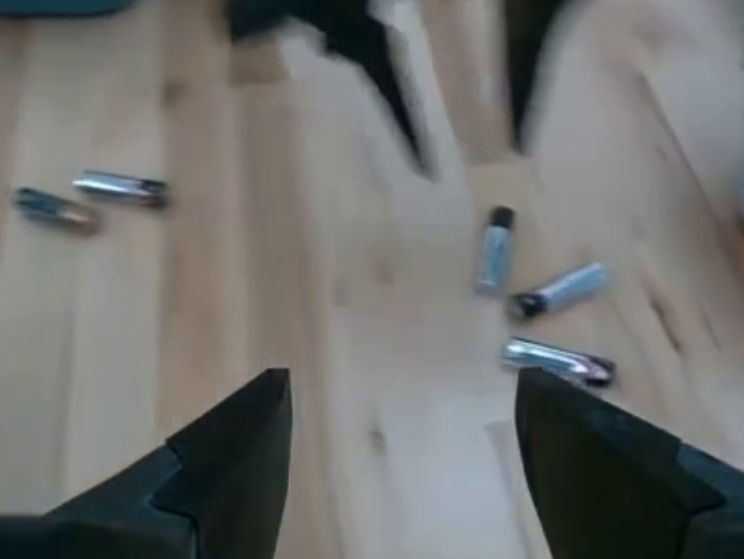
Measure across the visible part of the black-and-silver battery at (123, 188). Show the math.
True size ≈ 5.4 cm
Opposite edges: (77, 181), (168, 196)
Apparent size = sqrt((168 - 77)^2 + (196 - 181)^2) = 92 px
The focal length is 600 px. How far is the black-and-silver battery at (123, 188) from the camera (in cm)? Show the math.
Distance = focal length * true size / apparent size = 600 * 5.4 / 92 = 35.2 cm
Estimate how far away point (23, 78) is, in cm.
38.7
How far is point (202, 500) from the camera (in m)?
0.063
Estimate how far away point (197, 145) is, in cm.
35.8
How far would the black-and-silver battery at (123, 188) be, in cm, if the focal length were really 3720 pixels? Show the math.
Distance = focal length * true size / apparent size = 3720 * 5.4 / 92 = 218.3 cm
